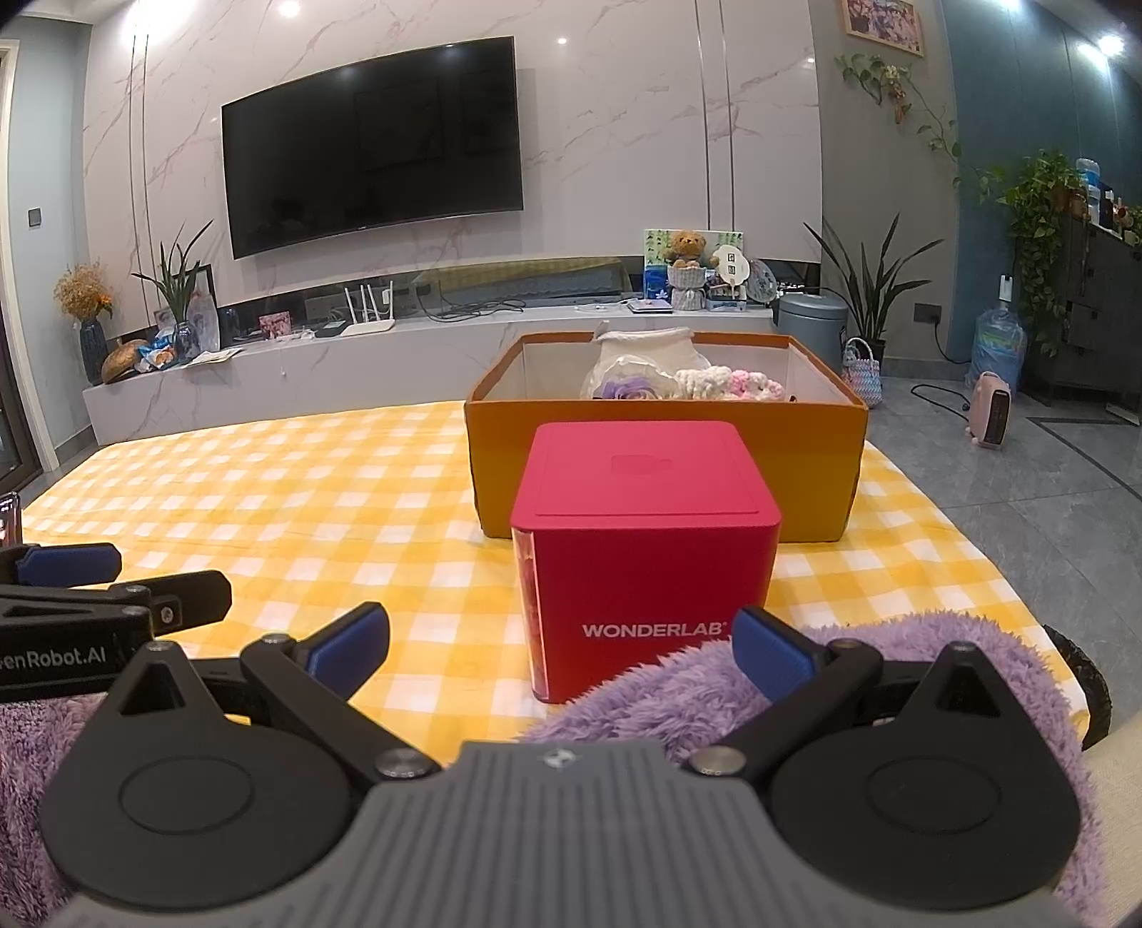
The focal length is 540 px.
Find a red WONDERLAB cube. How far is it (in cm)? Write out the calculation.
Pixel: (647, 550)
Edge pixels: (517, 568), (779, 532)
Span in pixels = sqrt((779 - 517)^2 + (568 - 532)^2) = 264 px
Actual span ≈ 11.4 cm
Depth = focal length * actual span / span in pixels = 540 * 11.4 / 264 = 23.3 cm
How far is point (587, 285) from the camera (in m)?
1.93
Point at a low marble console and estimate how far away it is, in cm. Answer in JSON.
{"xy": [357, 357], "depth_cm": 177.8}
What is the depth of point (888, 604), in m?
0.31
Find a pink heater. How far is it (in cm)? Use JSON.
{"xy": [993, 418], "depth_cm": 131.4}
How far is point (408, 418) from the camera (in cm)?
66.0
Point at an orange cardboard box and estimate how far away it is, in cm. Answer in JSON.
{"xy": [815, 474], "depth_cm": 35.5}
